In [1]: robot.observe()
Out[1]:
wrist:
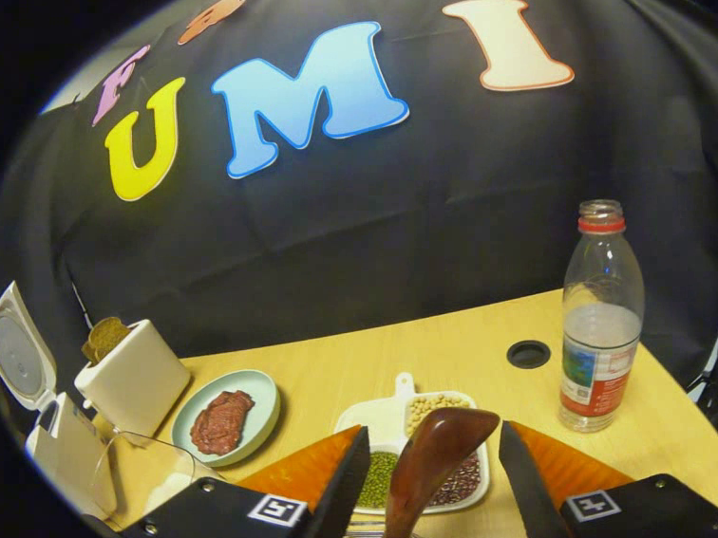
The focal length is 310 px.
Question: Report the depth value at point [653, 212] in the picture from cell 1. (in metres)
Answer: ~0.320 meters

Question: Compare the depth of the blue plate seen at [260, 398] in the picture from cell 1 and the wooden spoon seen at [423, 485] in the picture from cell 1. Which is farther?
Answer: the blue plate

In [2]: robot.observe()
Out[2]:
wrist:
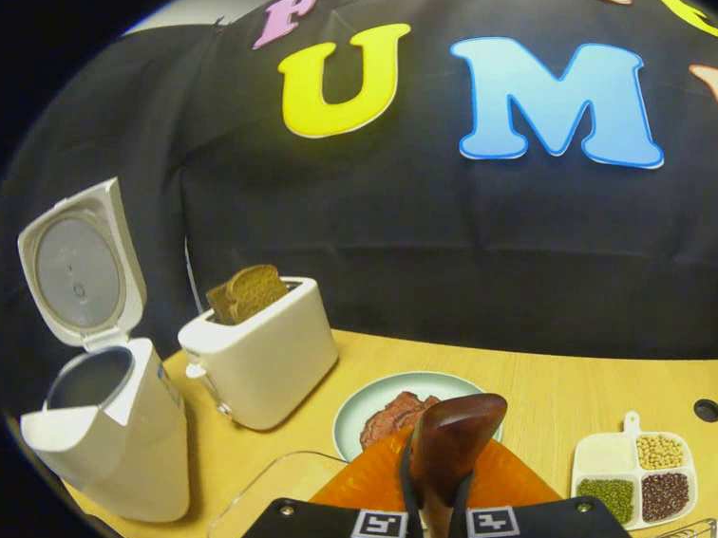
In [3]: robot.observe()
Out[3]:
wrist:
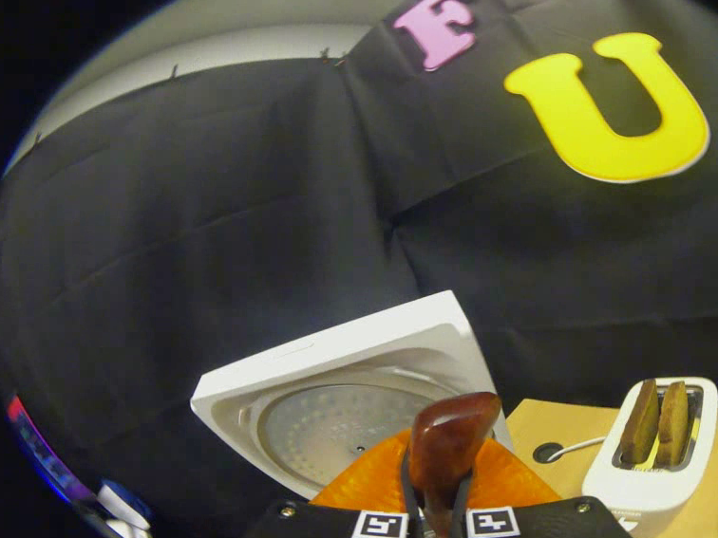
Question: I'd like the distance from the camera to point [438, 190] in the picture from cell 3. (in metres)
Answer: ~0.574 meters

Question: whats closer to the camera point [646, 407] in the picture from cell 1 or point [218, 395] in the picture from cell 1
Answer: point [646, 407] in the picture from cell 1

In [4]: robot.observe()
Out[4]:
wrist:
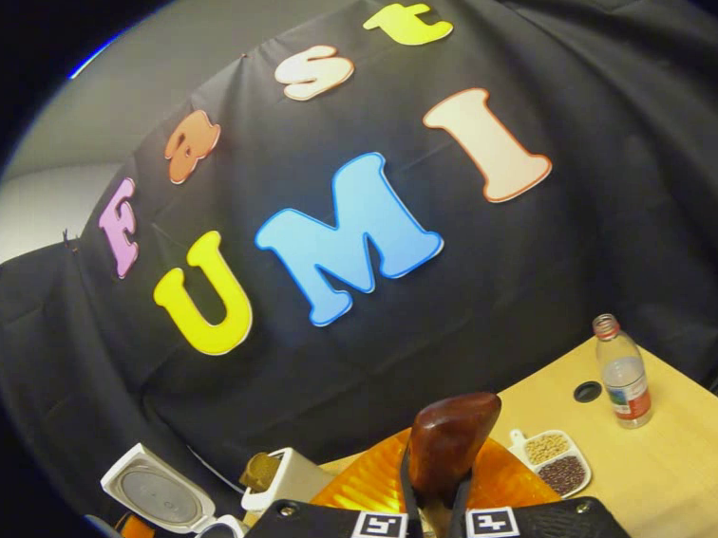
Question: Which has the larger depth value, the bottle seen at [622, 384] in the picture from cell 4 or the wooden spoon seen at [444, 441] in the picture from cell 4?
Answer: the bottle

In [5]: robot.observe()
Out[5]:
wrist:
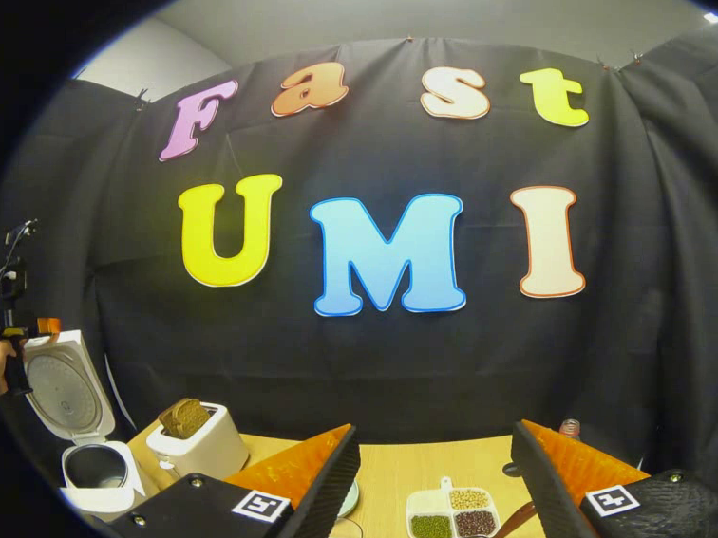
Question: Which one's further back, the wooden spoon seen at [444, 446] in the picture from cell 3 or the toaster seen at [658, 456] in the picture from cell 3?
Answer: the toaster

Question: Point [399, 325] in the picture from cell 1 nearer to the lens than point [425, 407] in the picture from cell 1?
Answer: nope

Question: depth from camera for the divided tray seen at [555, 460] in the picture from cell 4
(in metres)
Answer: ~0.272 meters

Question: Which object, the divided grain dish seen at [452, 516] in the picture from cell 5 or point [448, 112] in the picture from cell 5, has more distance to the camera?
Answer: point [448, 112] in the picture from cell 5

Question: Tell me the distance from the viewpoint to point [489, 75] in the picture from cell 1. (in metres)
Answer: ~0.363 meters

